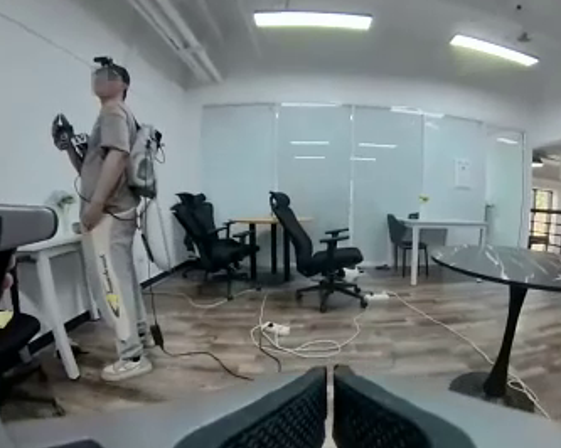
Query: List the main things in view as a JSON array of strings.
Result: ["person", "backpack", "office chairs", "tables", "power strips", "cables", "ceiling lights", "glass partition", "gripper"]
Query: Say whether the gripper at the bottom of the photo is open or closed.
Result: The gripper looks closed, or very nearly so.
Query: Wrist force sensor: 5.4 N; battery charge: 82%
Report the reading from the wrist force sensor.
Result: The wrist force sensor reads 5.4 N.
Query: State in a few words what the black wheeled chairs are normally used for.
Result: Sitting at a desk
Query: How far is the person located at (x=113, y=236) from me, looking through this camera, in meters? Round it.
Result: Estimated at 1.2 metres.
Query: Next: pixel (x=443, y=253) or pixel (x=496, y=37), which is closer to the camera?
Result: pixel (x=443, y=253)
